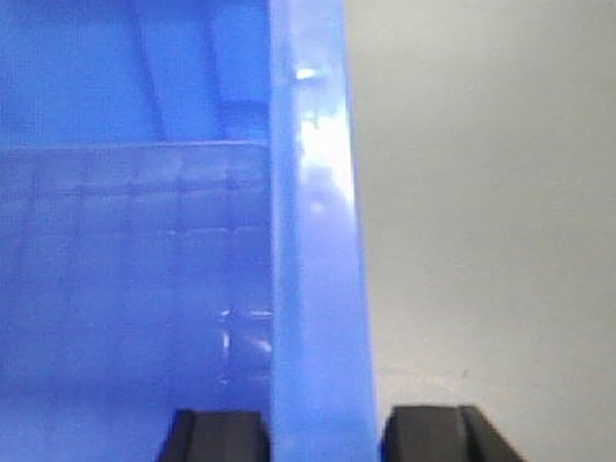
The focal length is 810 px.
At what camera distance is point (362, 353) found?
14.1 centimetres

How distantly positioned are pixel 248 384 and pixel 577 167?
137.8 centimetres

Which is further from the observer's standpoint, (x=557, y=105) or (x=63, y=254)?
(x=557, y=105)

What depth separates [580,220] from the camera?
145.9 cm

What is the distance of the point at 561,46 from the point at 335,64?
5.561 feet

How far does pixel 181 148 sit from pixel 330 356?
8.86 inches

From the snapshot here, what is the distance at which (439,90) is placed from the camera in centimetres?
168.9

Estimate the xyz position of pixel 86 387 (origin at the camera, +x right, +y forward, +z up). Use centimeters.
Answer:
(-8.0, 29.5, -5.7)

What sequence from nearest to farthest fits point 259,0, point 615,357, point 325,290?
point 325,290, point 259,0, point 615,357

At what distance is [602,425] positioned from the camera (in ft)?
3.937

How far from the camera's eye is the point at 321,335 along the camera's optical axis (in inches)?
5.47

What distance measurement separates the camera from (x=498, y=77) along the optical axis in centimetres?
170.6

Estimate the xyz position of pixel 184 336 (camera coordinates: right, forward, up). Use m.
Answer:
(-0.048, 0.314, -0.041)

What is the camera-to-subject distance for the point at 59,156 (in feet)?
1.124

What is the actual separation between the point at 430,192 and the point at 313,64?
4.511 ft

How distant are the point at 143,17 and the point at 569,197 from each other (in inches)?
52.27

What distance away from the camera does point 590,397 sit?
122.5cm

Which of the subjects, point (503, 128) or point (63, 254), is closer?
point (63, 254)

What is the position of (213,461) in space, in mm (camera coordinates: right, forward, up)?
(-12, 106, -30)

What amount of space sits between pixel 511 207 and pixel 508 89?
317 millimetres

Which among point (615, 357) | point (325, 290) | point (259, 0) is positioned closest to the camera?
point (325, 290)

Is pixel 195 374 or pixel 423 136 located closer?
pixel 195 374

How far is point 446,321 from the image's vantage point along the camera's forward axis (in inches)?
54.19
